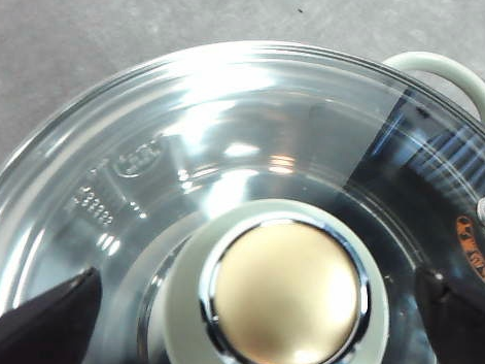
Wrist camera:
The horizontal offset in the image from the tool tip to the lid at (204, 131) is 1.1 inches left.
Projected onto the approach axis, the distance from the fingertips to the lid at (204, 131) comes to 4.4 inches.
